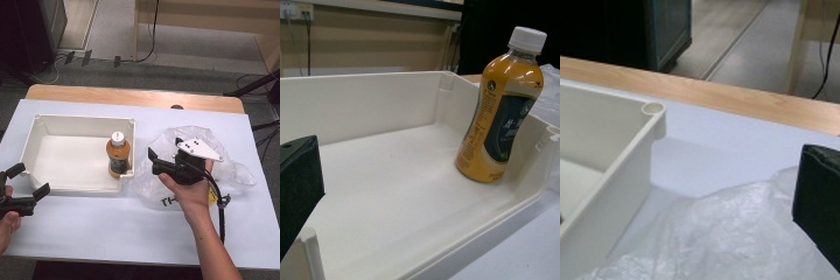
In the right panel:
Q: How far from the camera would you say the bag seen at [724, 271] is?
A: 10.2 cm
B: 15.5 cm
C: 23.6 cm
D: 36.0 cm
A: B
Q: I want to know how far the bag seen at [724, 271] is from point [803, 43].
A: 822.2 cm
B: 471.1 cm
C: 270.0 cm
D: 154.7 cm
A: D
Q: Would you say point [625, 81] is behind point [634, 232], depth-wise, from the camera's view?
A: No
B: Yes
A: B
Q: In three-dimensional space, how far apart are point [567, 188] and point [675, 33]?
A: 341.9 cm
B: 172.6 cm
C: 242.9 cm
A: B
